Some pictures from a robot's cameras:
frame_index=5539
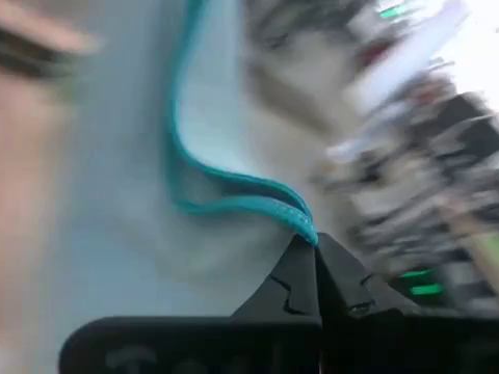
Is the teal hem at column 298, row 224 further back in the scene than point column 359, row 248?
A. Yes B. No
B

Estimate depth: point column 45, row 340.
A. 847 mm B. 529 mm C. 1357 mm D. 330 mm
D

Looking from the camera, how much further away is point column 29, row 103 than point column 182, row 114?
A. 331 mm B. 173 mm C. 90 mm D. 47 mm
A

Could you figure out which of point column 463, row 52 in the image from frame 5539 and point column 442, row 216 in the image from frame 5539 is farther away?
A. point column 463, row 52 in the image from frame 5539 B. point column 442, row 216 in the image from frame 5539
A

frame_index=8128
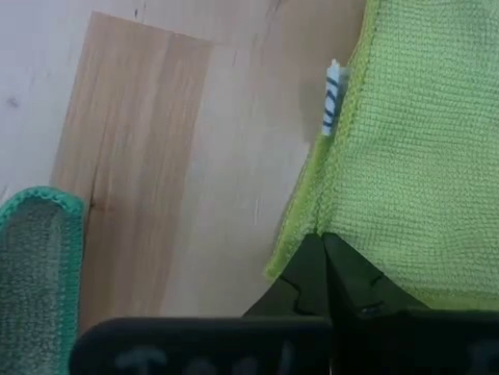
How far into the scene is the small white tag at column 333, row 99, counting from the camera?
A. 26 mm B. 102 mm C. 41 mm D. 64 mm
B

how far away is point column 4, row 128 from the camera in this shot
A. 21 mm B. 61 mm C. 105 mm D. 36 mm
C

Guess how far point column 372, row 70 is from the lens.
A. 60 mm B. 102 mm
B

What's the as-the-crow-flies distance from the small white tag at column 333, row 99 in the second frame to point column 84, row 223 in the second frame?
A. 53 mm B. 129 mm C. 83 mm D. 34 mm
C

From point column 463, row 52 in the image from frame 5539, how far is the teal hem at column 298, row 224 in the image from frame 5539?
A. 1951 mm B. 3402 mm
B

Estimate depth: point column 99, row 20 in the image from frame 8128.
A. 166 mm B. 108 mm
B

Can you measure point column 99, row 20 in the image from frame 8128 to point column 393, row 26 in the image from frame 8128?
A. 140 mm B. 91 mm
B

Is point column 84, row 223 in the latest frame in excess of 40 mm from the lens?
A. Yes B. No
A

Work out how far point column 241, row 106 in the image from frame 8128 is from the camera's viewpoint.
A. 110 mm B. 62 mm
A

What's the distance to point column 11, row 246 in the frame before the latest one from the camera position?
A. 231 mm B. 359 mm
B

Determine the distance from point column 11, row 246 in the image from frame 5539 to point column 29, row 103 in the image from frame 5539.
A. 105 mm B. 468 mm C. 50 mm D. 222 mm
D

